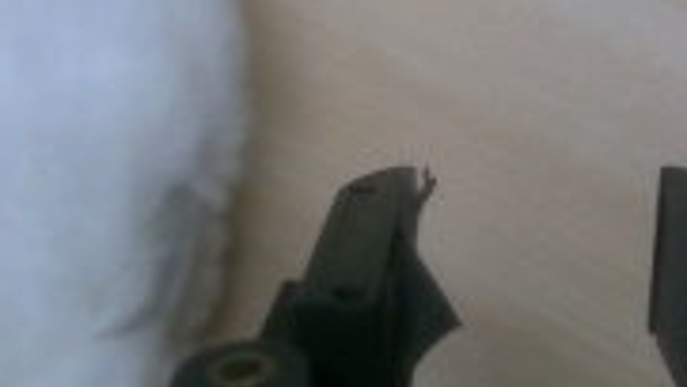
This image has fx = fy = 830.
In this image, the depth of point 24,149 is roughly 0.14 metres.
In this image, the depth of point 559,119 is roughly 0.14 metres.
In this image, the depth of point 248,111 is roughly 0.15 metres.
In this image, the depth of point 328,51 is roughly 0.15 metres.
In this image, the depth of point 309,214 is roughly 0.15 metres.
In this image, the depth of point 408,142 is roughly 0.15 metres.
